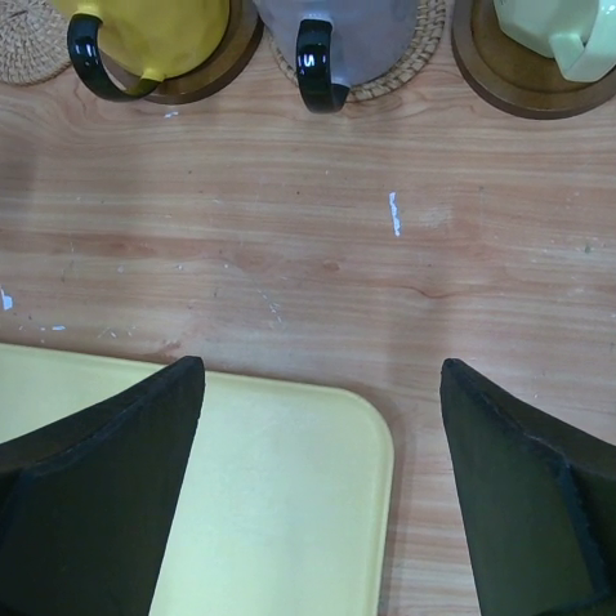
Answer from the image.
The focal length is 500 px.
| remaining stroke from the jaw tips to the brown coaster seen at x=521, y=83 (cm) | 19 |
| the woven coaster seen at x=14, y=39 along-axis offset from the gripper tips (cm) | 27 |
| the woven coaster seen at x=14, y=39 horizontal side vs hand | left |
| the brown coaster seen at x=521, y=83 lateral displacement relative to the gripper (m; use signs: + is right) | +0.11 |
